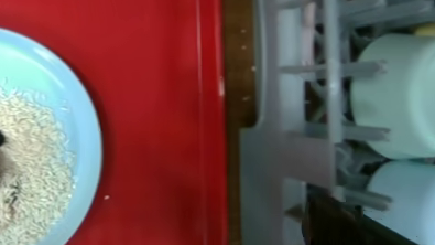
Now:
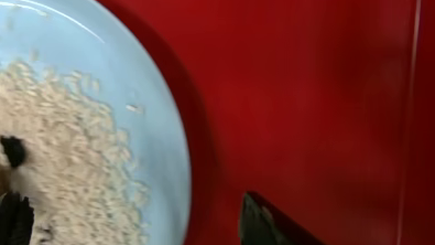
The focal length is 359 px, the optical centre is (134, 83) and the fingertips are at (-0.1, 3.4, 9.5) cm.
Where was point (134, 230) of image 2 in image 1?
[69, 180]
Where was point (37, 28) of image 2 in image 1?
[6, 64]
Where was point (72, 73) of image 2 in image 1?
[28, 90]
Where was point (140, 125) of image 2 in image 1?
[69, 118]
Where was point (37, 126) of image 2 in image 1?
[10, 121]
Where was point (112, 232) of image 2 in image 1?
[56, 183]
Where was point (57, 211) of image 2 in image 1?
[22, 173]
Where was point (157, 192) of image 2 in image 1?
[81, 156]
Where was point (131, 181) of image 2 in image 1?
[66, 151]
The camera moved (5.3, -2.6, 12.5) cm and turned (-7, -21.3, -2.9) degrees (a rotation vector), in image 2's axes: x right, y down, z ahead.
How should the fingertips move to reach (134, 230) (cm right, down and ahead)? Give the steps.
Same point in image 1: (69, 180)
Lens distortion: small
Without the rotation = (69, 180) rotated by (7, 21.3, 2.9) degrees = (200, 134)
Shift in y = 134 - 230 = -96 px
Pixels from centre = 134 - 83 = 51 px
Depth = (focal length · move down - pixels from centre · move ahead) / shift = (359 · (-2.6) - 51 · 12.5) / (-96) = (-933.4 - 637.5) / (-96) = -1570.9 / (-96) = 16.4 cm
Right of the camera = (x - centre x) · depth / focal length = (134 - 134) · 16.4 / 359 = 0.0 cm
Down from the camera = (y - centre y) · depth / focal length = (230 - 83) · 16.4 / 359 = 6.7 cm
From the fingertips = (right, down, depth) - fingertips = (0.0, 6.7, 16.4) - (-0.1, 3.4, 9.5) = (0.1, 3.3, 6.9) cm
Between the fingers? no
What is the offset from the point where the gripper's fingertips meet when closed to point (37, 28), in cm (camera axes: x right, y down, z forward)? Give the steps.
Same point in image 1: (6, 64)
Lens distortion: small
Without the rotation = (6, 64) rotated by (7, 21.3, 2.9) degrees = (146, 19)
Shift in x = 146 - 37 = 109 px
Pixels from centre = 146 - 134 = 12 px
Depth = (focal length · move right - pixels from centre · move ahead) / shift = (359 · 5.3 - 12 · 12.5) / 109 = (1902.7 - 150) / 109 = 1752.7 / 109 = 16.1 cm
Right of the camera = (x - centre x) · depth / focal length = (37 - 134) · 16.1 / 359 = -4.4 cm
Down from the camera = (y - centre y) · depth / focal length = (28 - 83) · 16.1 / 359 = -2.5 cm
From the fingertips = (right, down, depth) - fingertips = (-4.4, -2.5, 16.1) - (-0.1, 3.4, 9.5) = (-4.3, -5.9, 6.6) cm
Between the fingers? no
